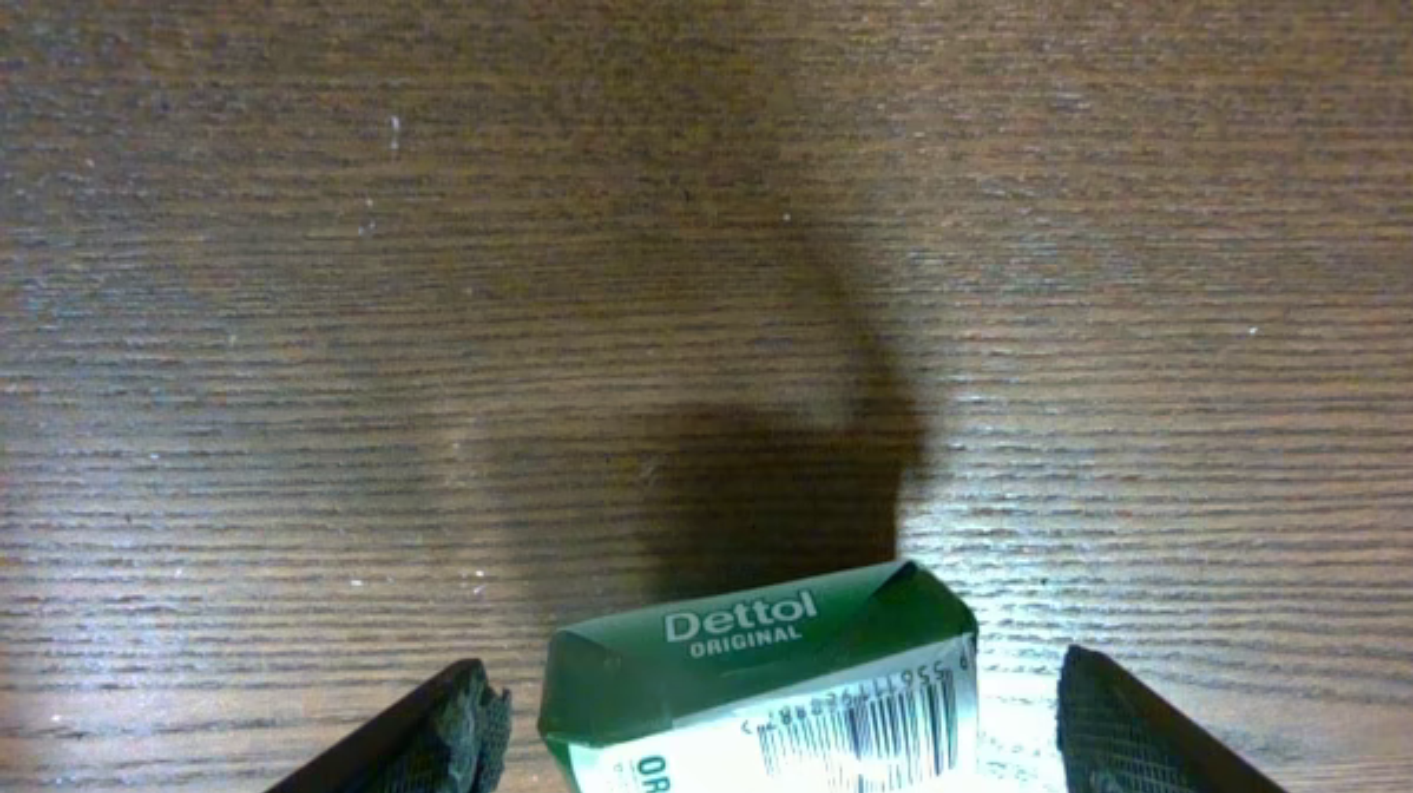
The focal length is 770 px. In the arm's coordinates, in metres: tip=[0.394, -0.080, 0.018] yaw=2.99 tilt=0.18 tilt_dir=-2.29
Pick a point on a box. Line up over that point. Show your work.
Box: at (758, 711)
Spot straight below the gripper: (746, 703)
Offset right in the image ~ 0.001 m
Offset up in the image ~ 0.003 m
Image right, in the arm's axes = (cos(yaw), sin(yaw)) = (cos(2.99), sin(2.99)) = (-0.989, 0.151)
Image up, in the arm's axes = (-sin(yaw), cos(yaw)) = (-0.151, -0.989)
Move = offset right * image right + offset up * image up = 0.001 * (-0.989, 0.151) + 0.003 * (-0.151, -0.989) = (-0.001, -0.003) m
New position = tip + move = (0.394, -0.080) + (-0.001, -0.003) = (0.393, -0.083) m
Distance to move = sqrt((-0.001)**2 + (-0.003)**2) = 0.003 m
Lined up before the move (within 0.02 m)? 0.003 < 0.02, so yes
